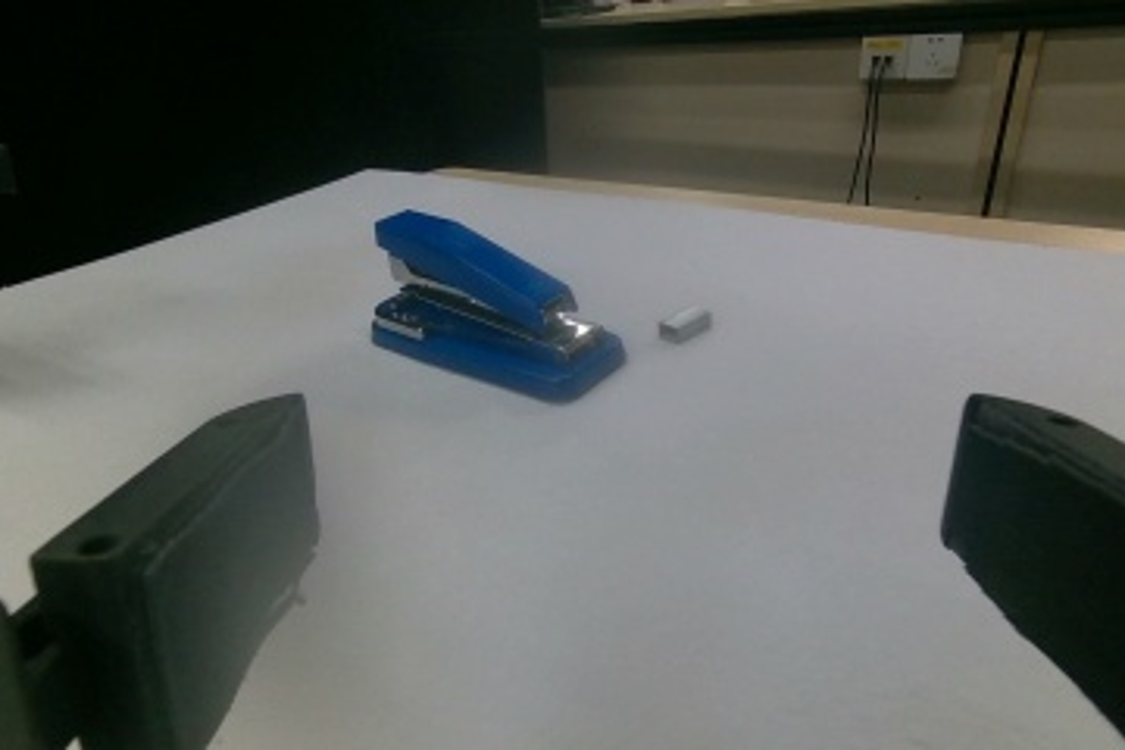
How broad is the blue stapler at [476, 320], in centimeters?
5.7 cm

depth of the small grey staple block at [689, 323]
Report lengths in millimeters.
317 mm

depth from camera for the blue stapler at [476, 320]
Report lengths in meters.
0.311 m

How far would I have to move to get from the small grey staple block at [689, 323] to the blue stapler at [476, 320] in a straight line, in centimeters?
9.8 cm

